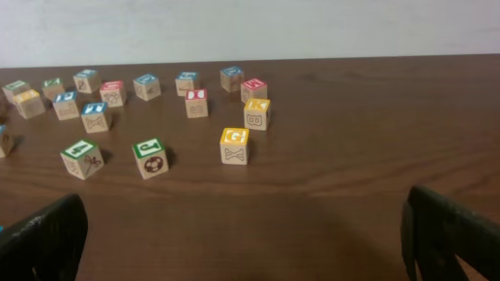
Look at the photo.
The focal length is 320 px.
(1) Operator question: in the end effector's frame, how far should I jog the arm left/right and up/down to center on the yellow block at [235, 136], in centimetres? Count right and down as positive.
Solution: -0.6, 10.9
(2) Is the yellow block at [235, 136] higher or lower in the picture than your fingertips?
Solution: higher
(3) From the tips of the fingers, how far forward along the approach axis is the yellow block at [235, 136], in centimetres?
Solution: 23.9
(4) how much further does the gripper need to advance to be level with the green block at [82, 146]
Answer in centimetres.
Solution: 23.1
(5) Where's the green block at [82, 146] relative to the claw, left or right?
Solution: left
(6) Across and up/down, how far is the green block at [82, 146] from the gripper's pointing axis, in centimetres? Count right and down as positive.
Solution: -18.0, 12.0
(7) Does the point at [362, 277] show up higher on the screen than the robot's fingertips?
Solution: no
